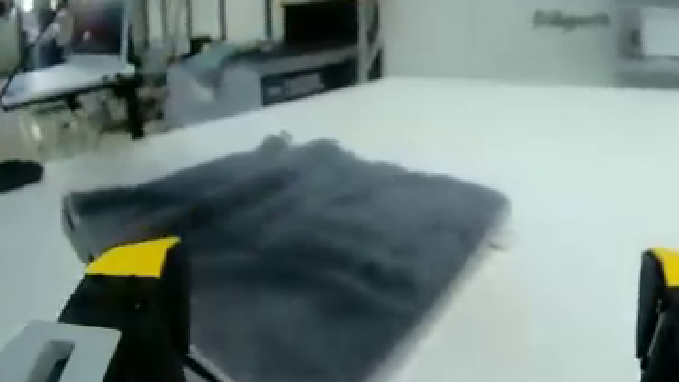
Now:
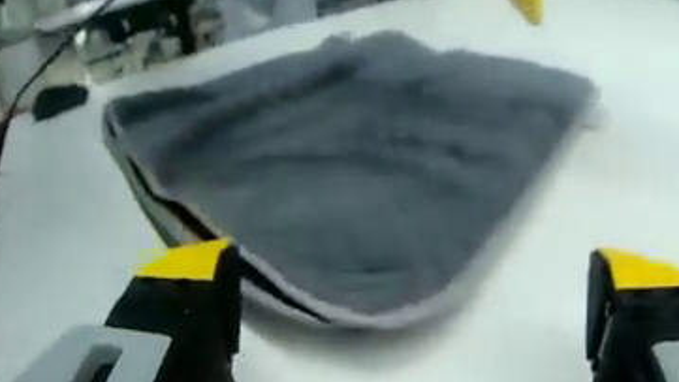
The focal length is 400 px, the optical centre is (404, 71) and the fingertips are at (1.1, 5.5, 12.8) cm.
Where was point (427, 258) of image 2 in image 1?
[342, 368]
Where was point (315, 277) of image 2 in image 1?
[247, 376]
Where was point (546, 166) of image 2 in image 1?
[448, 290]
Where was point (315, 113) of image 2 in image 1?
[253, 225]
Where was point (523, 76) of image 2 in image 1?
[441, 191]
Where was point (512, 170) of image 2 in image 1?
[419, 289]
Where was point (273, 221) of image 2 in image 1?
[213, 323]
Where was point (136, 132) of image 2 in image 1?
[92, 225]
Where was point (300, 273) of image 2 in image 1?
[235, 371]
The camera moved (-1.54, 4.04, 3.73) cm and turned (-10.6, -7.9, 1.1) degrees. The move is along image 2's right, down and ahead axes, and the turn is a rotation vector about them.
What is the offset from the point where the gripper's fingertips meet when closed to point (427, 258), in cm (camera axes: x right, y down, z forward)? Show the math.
Match in image 1: (342, 368)
Lens distortion: too large to triangulate
Depth ≈ 15.3 cm
Right of the camera ≈ 1.0 cm
Down from the camera ≈ 7.8 cm
From the fingertips = (right, down, depth) − fingertips = (1.0, 7.8, 15.3) − (1.1, 5.5, 12.8) = (-0.1, 2.3, 2.5) cm
Would closing now pinch that exact spot? no
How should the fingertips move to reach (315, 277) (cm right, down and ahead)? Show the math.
Match in image 1: (247, 376)
Lens distortion: too large to triangulate
Depth ≈ 13.7 cm
Right of the camera ≈ -3.5 cm
Down from the camera ≈ 8.0 cm
From the fingertips = (right, down, depth) − fingertips = (-3.5, 8.0, 13.7) − (1.1, 5.5, 12.8) = (-4.6, 2.5, 0.9) cm
Would closing now pinch that exact spot? no
